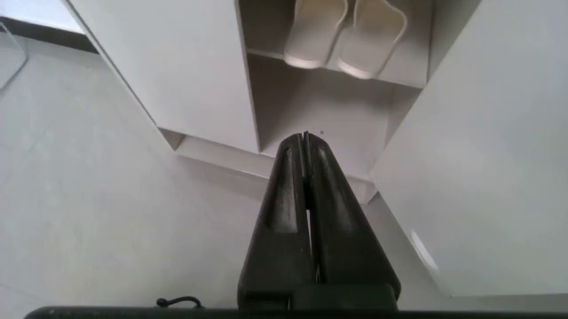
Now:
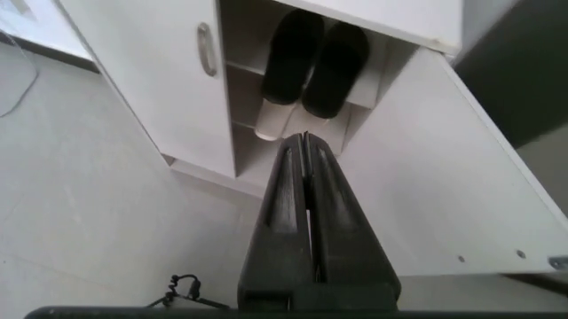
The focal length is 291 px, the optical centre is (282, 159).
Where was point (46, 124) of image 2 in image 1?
[36, 114]
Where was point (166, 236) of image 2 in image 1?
[168, 239]
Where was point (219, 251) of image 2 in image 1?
[238, 258]
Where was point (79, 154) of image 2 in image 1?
[69, 145]
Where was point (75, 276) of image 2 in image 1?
[50, 295]
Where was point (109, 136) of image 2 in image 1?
[105, 123]
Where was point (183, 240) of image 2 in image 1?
[190, 244]
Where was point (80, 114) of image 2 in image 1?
[73, 100]
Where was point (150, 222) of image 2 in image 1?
[148, 222]
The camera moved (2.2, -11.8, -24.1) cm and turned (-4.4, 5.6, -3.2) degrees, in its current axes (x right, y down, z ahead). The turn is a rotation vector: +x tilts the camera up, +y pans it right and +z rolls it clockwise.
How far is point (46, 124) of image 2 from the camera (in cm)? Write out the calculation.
In image 1: (36, 114)
Lens distortion: small
With the camera's turn undone = (36, 114) rotated by (4.4, -5.6, 3.2) degrees = (-19, 69)
Parallax in x = -19 - 46 = -65 px
Pixels from centre = -19 - 282 = -301 px
Depth = (focal length * move right - pixels from centre * move ahead) / parallax = (291 * 2.2 - (-301) * (-24.1)) / (-65) = (640.2 - 7254.1) / (-65) = -6613.9 / (-65) = 101.8 cm
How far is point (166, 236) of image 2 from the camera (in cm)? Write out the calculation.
In image 1: (168, 239)
Lens distortion: small
With the camera's turn undone = (168, 239) rotated by (4.4, -5.6, 3.2) degrees = (132, 211)
Parallax in x = 132 - 166 = -34 px
Pixels from centre = 132 - 282 = -150 px
Depth = (focal length * move right - pixels from centre * move ahead) / parallax = (291 * 2.2 - (-150) * (-24.1)) / (-34) = (640.2 - 3615) / (-34) = -2974.8 / (-34) = 87.5 cm
